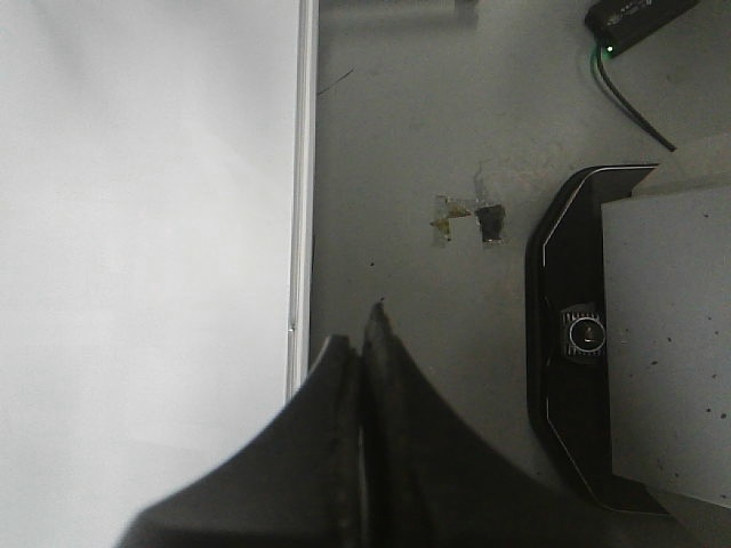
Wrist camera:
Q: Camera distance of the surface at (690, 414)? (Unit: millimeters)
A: 617 millimeters
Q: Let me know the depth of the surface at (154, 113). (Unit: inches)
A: 12.2 inches
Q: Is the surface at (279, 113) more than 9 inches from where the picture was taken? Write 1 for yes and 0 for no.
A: 1
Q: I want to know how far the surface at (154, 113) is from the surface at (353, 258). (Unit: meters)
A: 0.775 meters
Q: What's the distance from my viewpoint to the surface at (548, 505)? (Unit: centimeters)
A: 6.4 centimeters
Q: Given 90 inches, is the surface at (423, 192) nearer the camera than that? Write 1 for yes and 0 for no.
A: 1
